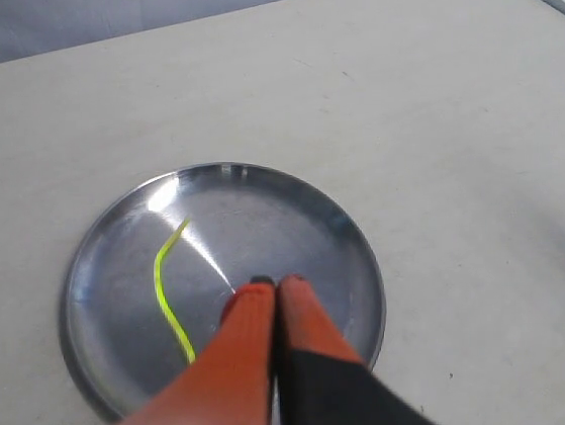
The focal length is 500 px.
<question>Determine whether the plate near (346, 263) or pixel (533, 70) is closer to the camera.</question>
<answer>the plate near (346, 263)</answer>
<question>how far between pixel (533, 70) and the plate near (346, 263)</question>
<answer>471 millimeters</answer>
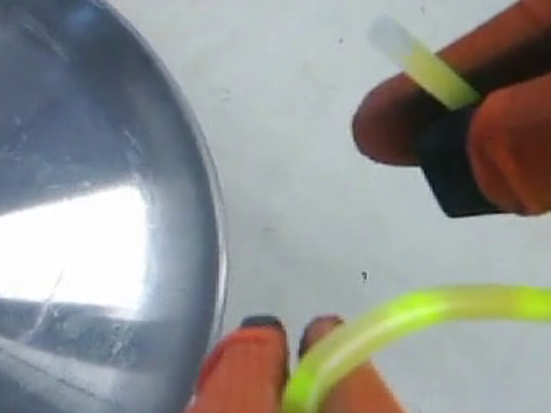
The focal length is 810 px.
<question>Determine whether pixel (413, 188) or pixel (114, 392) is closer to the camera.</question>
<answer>pixel (114, 392)</answer>
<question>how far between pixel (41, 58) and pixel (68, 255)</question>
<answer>77 millimeters</answer>
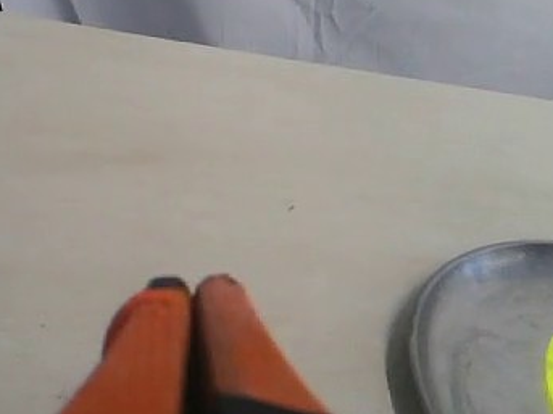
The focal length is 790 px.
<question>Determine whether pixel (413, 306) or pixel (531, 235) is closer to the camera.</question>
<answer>pixel (413, 306)</answer>
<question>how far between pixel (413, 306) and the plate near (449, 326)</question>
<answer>24 millimeters</answer>
